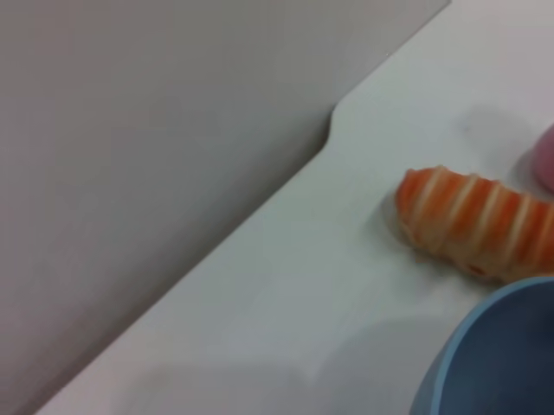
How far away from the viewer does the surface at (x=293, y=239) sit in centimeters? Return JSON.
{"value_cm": 36.5}
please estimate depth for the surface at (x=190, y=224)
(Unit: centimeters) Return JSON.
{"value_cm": 37.0}
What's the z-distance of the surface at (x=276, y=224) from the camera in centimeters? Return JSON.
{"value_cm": 37.4}
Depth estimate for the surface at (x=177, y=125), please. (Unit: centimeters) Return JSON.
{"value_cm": 30.8}
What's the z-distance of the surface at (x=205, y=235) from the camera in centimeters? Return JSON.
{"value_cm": 39.3}
